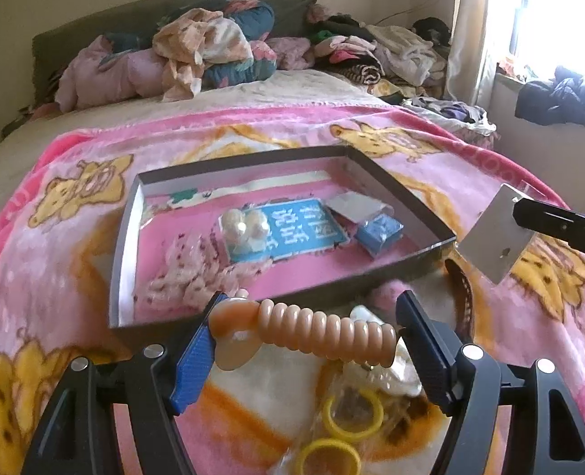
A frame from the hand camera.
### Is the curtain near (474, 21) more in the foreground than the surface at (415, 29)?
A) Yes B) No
A)

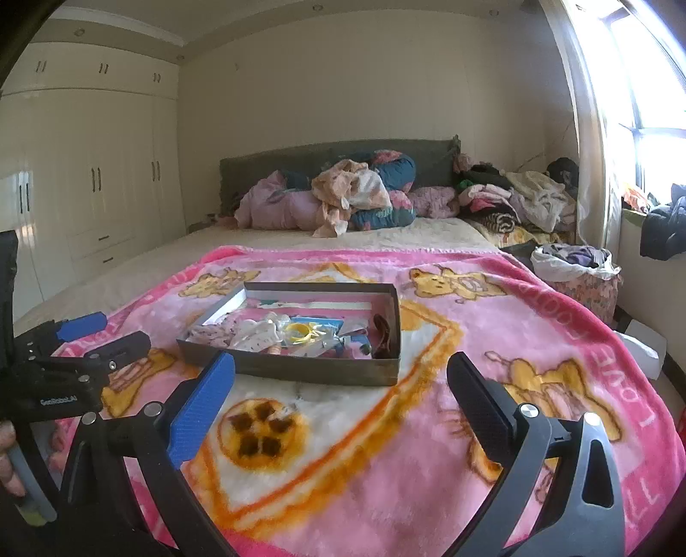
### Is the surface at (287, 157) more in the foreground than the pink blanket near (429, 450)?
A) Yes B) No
B)

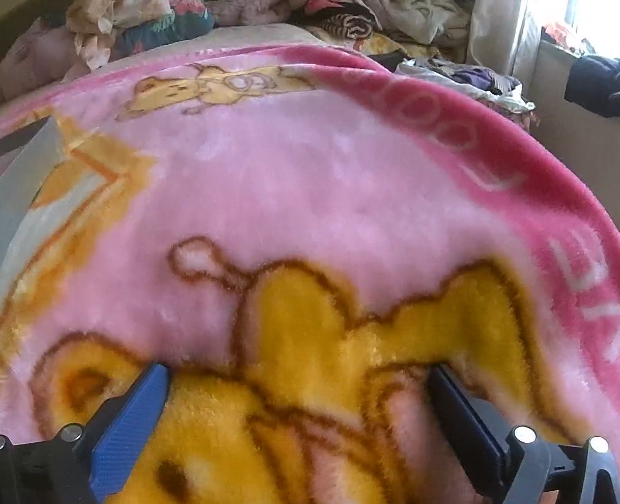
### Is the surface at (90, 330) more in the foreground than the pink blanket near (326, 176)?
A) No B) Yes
B)

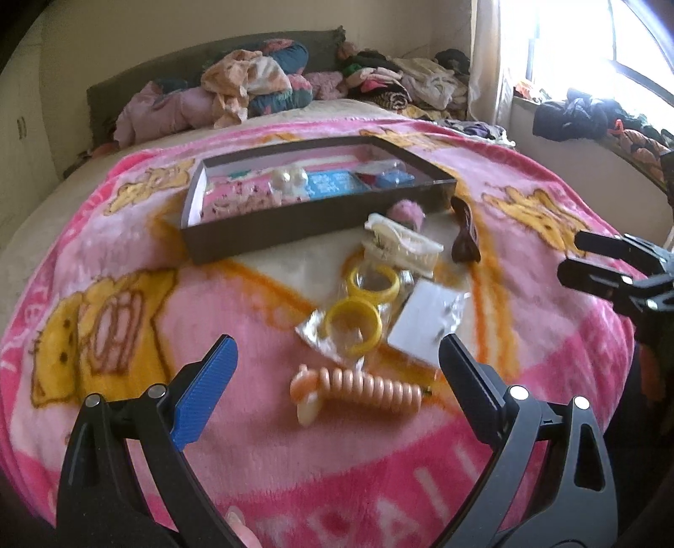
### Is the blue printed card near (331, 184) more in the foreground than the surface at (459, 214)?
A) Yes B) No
B)

